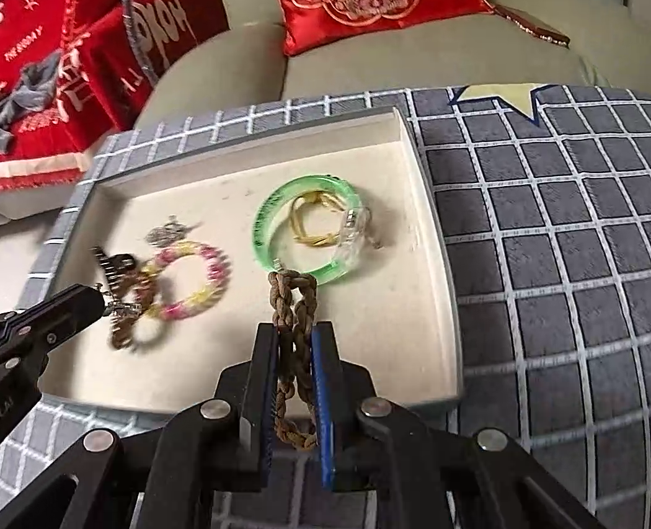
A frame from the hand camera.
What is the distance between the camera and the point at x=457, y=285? It's 0.219 m away.
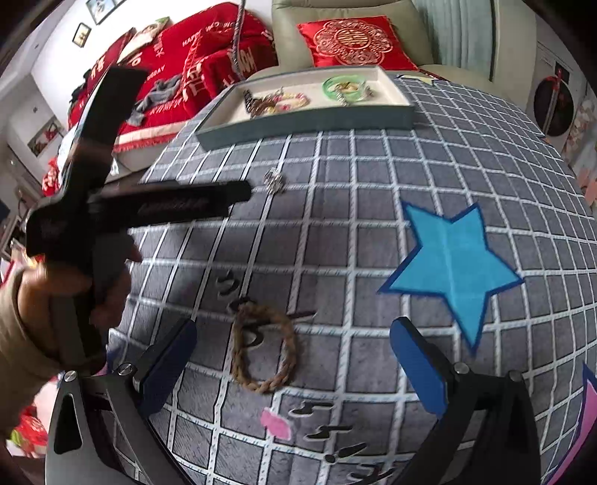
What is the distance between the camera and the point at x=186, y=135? It's 0.347 m away.
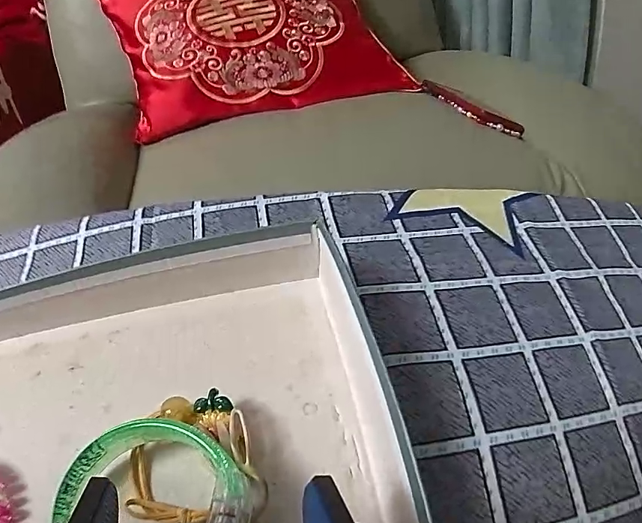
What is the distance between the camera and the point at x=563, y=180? It's 0.476 m away.
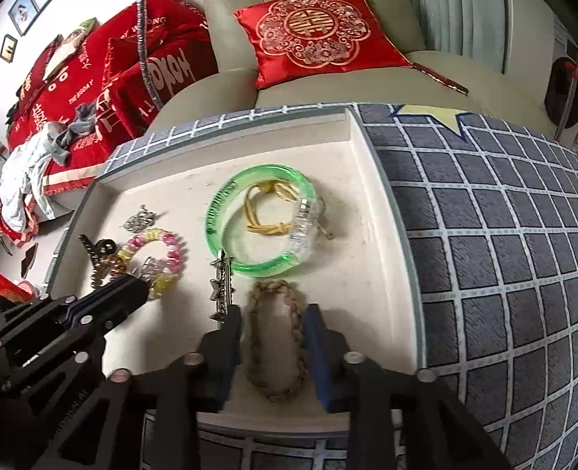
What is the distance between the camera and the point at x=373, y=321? It's 0.123 m away.
